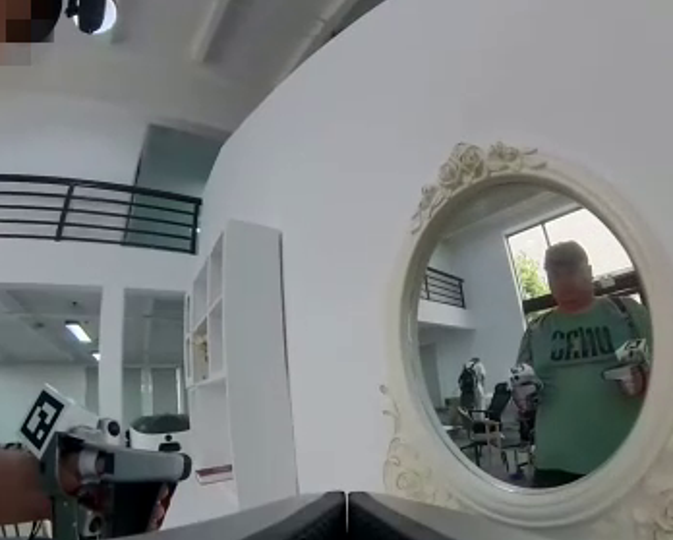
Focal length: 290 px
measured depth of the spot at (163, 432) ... 1.75 m
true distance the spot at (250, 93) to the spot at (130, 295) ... 3.29 m
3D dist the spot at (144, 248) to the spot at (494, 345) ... 3.68 m
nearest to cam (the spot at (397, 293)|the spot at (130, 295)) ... the spot at (397, 293)
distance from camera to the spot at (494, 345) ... 0.50 m
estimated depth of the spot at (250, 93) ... 4.21 m
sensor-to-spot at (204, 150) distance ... 4.38 m
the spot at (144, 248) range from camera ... 3.14 m
